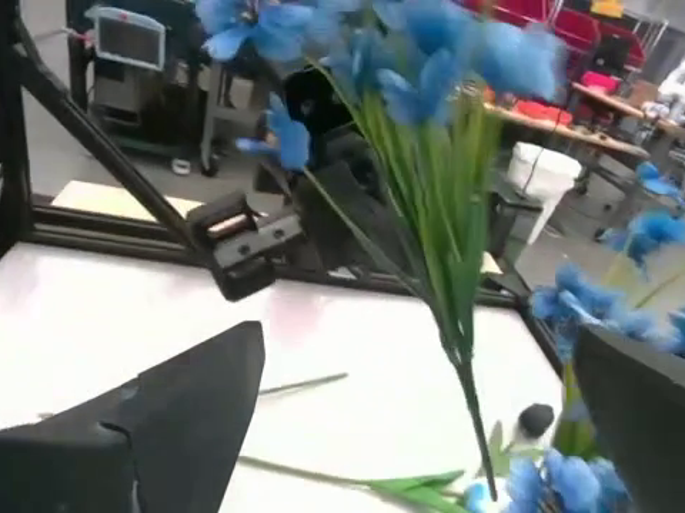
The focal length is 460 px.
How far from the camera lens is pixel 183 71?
8.506 feet

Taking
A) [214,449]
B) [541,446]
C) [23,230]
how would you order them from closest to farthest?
[214,449], [541,446], [23,230]

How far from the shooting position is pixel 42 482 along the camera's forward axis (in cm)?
4.5

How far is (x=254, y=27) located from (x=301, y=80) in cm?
8.2

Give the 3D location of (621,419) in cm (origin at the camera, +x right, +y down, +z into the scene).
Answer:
(5.2, 3.0, 8.2)

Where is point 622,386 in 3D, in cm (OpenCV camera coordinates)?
(5.2, 2.4, 8.1)

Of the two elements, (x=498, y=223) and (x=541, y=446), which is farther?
(x=498, y=223)

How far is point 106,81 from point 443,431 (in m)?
2.577

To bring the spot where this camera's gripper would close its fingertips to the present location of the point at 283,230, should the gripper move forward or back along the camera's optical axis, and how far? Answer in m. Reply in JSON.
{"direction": "forward", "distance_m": 0.146}

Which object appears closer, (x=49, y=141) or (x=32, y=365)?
(x=32, y=365)

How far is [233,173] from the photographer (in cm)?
277.8

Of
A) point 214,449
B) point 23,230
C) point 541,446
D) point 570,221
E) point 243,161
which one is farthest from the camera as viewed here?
point 570,221

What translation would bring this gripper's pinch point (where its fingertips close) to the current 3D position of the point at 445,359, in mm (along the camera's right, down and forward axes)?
(120, 118, 494)

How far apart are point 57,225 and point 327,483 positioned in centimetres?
47.3

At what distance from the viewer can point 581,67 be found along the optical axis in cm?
408.3

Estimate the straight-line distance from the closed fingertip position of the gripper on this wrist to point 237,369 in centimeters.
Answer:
4.3

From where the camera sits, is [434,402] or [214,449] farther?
[434,402]

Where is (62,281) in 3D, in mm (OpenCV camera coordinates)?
(-322, 29, 550)

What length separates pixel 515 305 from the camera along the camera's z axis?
74.9cm

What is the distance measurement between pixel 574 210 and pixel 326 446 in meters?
4.073

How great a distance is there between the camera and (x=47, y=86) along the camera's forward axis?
49.7 centimetres

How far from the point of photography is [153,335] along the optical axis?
0.517m

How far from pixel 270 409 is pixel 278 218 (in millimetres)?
281

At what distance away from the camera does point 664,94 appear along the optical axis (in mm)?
3065

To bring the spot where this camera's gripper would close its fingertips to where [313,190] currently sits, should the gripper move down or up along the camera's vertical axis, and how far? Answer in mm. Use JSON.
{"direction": "up", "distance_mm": 52}

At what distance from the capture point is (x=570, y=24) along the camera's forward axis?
13.036 ft

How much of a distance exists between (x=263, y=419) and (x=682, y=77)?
12.398ft
